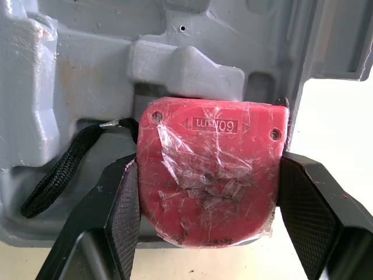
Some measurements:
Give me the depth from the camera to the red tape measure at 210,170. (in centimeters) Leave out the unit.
8.5
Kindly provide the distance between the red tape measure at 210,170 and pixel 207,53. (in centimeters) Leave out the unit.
4.9
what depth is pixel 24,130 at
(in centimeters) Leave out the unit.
8.2
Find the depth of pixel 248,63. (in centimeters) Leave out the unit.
10.2
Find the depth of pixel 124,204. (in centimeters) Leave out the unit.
7.0
